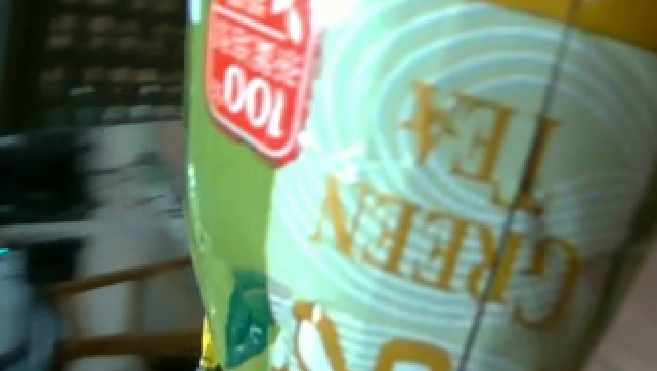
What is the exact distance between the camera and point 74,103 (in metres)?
0.49

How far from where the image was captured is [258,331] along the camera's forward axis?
0.07 m

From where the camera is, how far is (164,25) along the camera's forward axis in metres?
0.50

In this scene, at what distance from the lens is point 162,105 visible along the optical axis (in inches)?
21.59

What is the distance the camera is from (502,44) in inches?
1.96

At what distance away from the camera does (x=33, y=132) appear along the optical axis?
487 millimetres

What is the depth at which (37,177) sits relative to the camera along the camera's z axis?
3.10 metres
